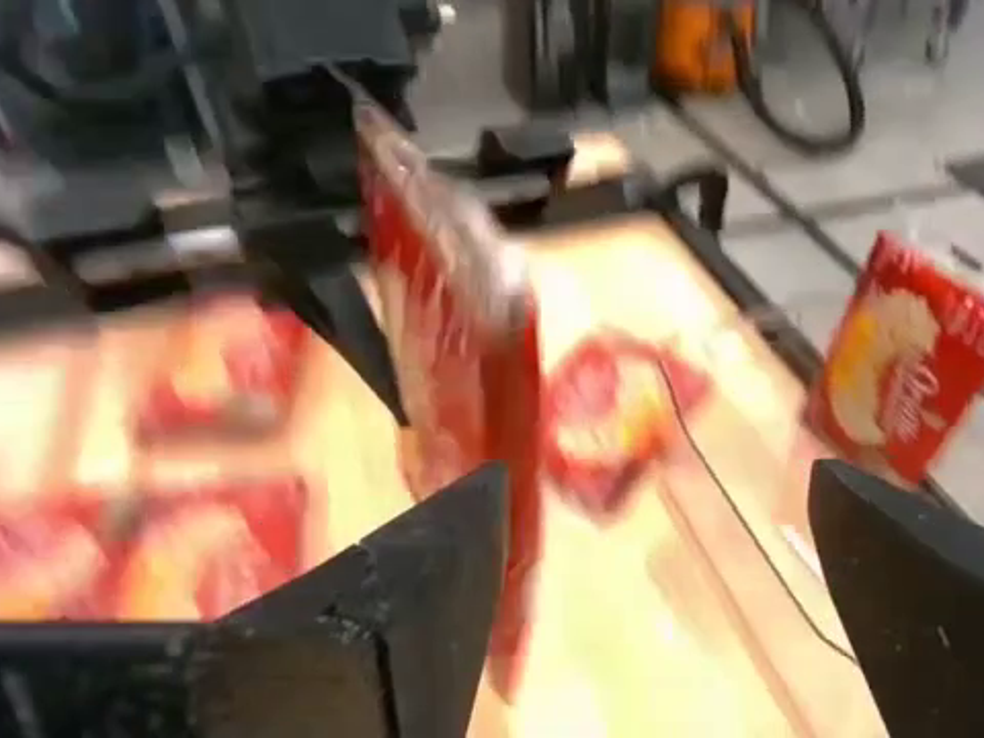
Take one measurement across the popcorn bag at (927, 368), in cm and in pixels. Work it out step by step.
Real size ≈ 10.0 cm
Opposite edges: (838, 328), (978, 391)
Apparent size = √((978 - 838)² + (391 - 328)²) = 154 px
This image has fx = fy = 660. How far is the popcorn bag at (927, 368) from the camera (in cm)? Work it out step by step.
Distance = focal length · real size / apparent size = 660 · 10.0 / 154 = 42.9 cm
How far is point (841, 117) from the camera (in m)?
2.906
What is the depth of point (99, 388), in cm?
50.9
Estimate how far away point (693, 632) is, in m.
0.391
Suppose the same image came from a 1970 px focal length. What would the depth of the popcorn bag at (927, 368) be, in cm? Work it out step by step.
Distance = focal length · real size / apparent size = 1970 · 10.0 / 154 = 127.9 cm
